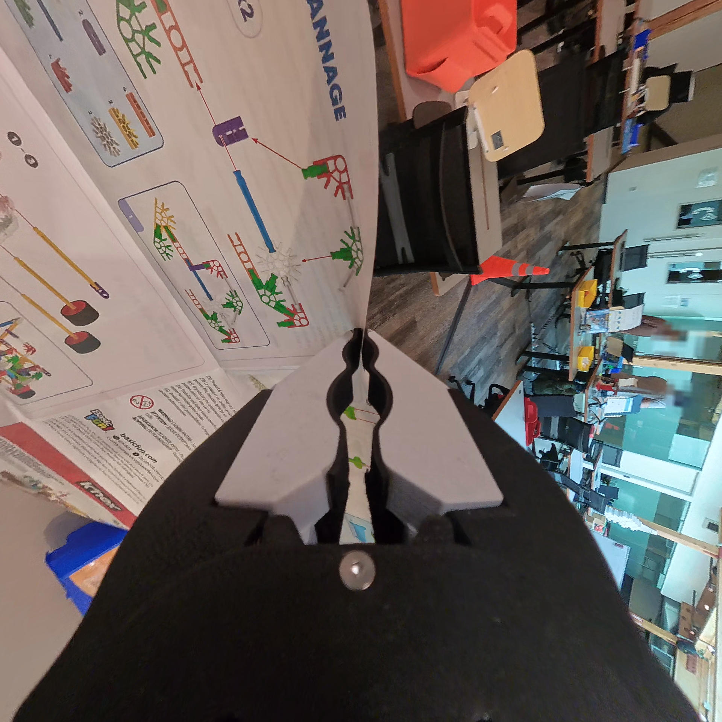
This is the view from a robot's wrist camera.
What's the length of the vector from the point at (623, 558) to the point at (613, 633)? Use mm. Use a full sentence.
A straight line from the point at (623, 558) to the point at (613, 633) would be 6814 mm long.
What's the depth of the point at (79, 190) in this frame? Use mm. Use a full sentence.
In camera coordinates, the point at (79, 190) has a depth of 134 mm.
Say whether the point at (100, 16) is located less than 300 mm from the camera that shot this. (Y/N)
Y.
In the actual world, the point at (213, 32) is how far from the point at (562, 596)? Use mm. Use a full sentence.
The point at (562, 596) lies at a distance from the point at (213, 32) of about 172 mm.
